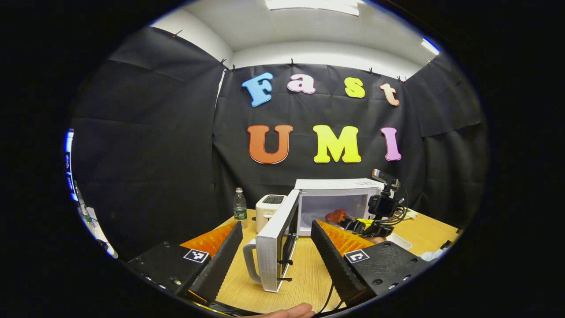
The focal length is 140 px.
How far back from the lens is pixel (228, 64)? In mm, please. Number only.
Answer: 994
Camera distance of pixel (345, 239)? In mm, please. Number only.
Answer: 93
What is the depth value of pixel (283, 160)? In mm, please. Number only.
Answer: 908
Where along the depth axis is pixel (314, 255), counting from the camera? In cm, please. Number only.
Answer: 35.0
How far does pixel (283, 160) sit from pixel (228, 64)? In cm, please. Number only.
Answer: 118.2
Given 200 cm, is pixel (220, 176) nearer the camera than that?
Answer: Yes
